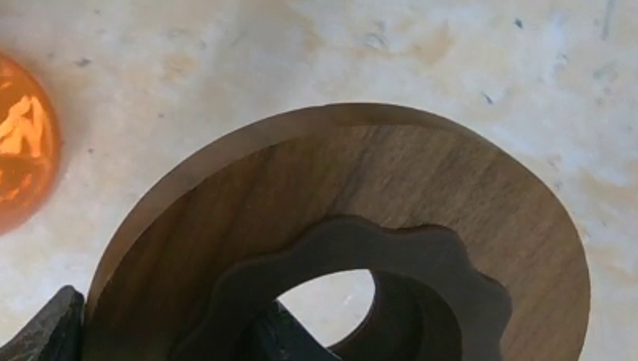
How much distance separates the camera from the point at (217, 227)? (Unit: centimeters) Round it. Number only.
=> 12
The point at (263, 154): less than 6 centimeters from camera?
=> Nope
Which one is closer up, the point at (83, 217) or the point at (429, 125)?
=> point at (429, 125)
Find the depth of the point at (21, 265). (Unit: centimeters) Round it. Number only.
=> 31
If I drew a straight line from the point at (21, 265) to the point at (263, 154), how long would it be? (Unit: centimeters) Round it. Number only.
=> 24
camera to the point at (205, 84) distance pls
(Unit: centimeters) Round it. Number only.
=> 30
